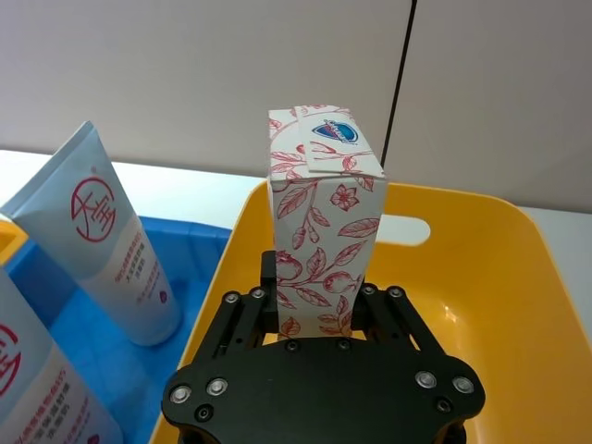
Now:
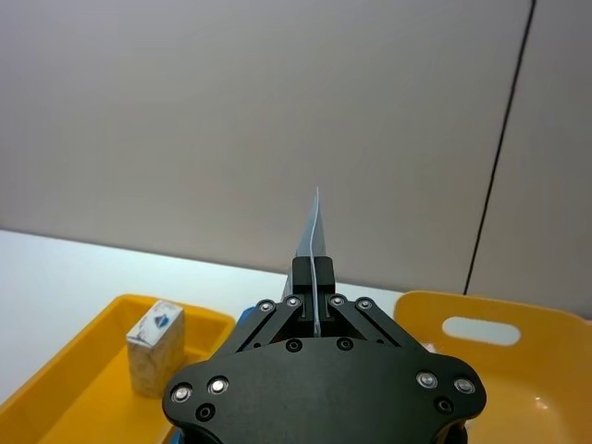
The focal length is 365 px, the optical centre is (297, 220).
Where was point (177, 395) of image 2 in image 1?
on the gripper
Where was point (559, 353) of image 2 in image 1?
[477, 253]
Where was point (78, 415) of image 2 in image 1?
out of view
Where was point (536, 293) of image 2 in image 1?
[465, 178]
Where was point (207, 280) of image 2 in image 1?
hidden
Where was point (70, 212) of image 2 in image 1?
out of view
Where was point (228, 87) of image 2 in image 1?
out of view
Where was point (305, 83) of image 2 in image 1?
out of view
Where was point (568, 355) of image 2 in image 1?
[488, 255]
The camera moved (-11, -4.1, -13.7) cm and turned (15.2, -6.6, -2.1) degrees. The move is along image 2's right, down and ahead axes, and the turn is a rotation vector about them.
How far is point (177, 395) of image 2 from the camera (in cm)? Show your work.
Same point in image 1: it moves with the camera, so can't triangulate
Depth ≈ 10.6 cm
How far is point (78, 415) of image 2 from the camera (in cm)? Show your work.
Same point in image 1: out of view, so can't triangulate
Depth ≈ 39.6 cm
